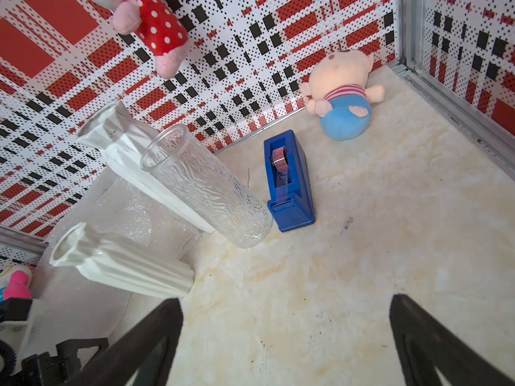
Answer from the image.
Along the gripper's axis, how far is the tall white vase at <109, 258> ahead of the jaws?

0.153 metres

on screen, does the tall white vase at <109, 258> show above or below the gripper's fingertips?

above

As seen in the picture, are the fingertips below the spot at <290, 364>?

no

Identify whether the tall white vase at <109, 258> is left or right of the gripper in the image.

left

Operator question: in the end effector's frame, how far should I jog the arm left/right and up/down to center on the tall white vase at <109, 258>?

0.228 metres left / 0.112 metres down

